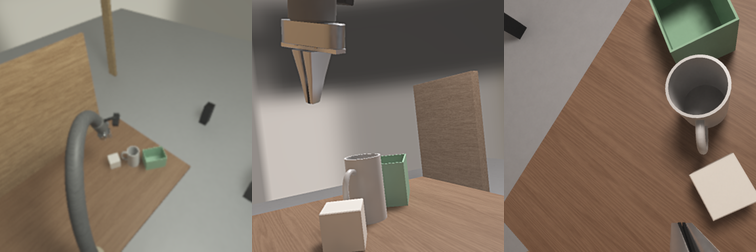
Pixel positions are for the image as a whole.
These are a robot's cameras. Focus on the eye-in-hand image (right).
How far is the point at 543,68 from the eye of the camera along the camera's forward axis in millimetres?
1666

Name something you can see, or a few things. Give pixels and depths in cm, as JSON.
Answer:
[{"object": "bin", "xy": [696, 24], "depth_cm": 36.2}, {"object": "cube", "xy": [724, 187], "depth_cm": 27.6}, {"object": "mug", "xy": [700, 94], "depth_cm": 34.9}]

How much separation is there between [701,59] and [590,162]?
245 mm

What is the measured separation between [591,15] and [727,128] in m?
1.48

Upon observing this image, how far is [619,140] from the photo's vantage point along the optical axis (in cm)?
39.1

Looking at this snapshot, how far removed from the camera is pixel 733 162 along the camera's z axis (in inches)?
10.81

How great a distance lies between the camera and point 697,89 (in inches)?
13.81

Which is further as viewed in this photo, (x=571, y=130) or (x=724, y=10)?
(x=571, y=130)

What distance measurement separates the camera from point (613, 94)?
40.3 centimetres

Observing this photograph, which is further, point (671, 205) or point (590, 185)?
point (590, 185)

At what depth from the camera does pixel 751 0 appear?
340mm

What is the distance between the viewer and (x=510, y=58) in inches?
70.04

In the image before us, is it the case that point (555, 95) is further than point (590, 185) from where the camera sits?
Yes

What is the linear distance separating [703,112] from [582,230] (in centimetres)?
26.7

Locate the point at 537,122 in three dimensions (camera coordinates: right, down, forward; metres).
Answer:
(-0.610, -0.026, 1.638)

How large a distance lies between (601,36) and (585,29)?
135 millimetres

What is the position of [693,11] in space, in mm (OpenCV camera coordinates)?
(96, -173, 366)

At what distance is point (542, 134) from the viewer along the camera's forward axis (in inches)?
63.48
